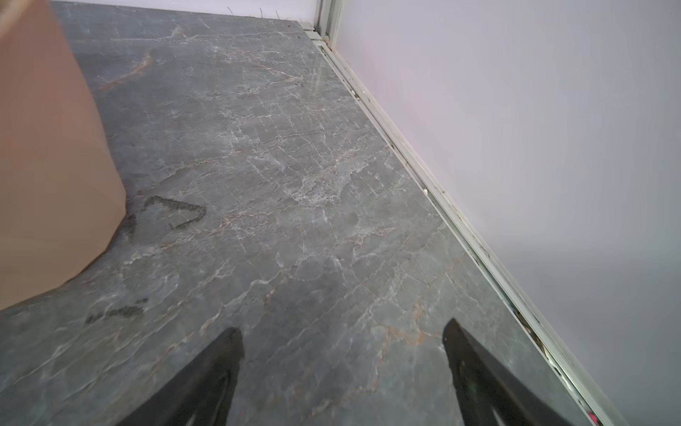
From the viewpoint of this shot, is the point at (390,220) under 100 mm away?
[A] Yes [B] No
[B]
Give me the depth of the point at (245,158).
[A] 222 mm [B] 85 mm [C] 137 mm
[A]
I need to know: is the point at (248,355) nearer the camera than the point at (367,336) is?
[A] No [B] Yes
[B]
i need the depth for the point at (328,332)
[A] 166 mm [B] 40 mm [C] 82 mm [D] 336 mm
[A]
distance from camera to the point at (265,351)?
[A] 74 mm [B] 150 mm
[B]
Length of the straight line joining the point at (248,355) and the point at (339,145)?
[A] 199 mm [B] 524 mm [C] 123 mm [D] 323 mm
[A]
